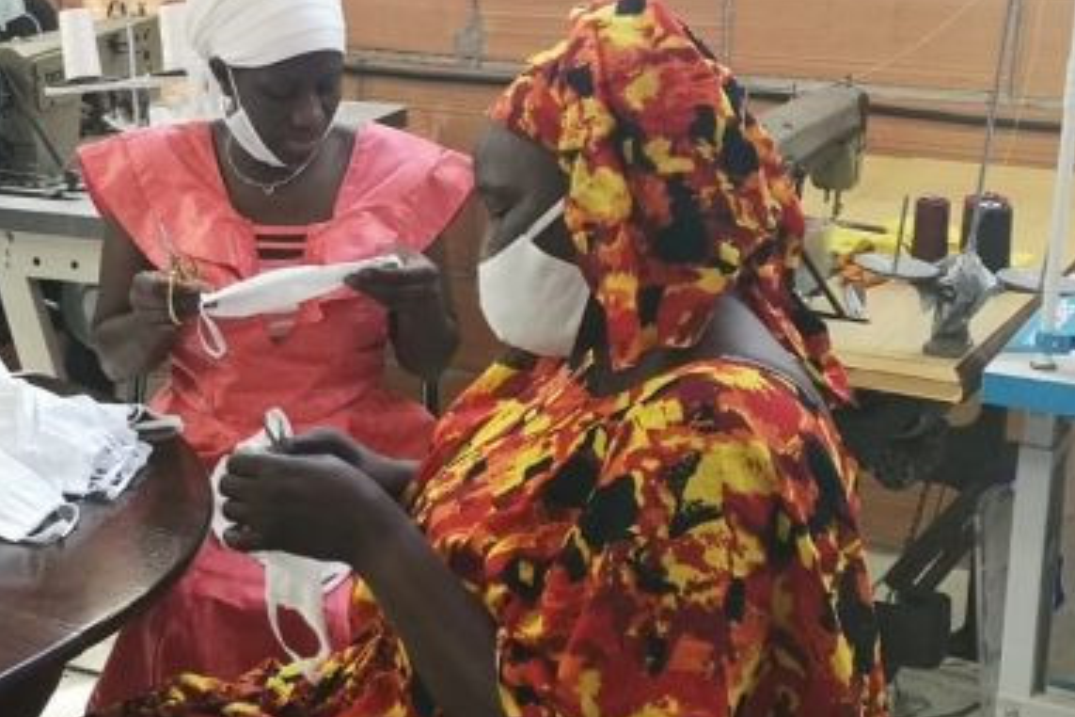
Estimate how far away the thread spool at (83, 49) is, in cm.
312.3
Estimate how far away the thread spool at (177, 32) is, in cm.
337.7
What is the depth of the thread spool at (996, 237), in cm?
255.9
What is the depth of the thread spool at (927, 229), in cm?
262.1
